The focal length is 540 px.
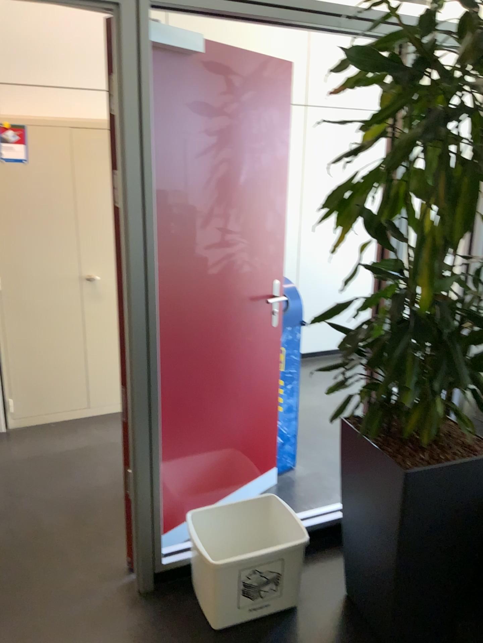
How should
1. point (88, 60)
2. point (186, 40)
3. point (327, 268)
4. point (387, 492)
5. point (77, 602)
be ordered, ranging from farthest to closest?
point (327, 268) > point (88, 60) > point (77, 602) > point (186, 40) > point (387, 492)

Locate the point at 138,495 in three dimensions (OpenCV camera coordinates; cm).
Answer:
(-40, 70, 208)

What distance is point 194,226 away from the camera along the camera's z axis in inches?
83.7

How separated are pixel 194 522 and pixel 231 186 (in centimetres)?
137

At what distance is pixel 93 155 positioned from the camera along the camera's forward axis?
10.8ft

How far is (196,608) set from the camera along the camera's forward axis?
2068mm

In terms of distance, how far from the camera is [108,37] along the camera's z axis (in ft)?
5.84

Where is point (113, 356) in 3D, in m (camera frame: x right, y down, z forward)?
(-0.86, 0.29, 3.65)

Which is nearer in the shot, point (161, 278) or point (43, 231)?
point (161, 278)

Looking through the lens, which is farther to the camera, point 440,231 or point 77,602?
point 77,602

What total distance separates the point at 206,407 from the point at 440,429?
1.06 metres

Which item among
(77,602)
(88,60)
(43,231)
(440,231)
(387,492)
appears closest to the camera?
(440,231)

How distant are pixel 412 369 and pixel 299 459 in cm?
170

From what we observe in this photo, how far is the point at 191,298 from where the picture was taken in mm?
2195

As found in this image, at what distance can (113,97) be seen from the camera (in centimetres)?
177

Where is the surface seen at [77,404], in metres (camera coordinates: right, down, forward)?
(-1.09, 0.61, 3.62)

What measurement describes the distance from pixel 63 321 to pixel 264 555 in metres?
2.11

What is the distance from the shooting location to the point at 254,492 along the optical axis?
2691 millimetres

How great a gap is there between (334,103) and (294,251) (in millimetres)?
1237

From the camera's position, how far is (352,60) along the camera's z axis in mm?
1455

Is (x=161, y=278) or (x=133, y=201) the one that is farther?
(x=161, y=278)

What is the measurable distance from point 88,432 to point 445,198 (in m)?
2.70

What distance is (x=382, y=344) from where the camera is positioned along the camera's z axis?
158 cm
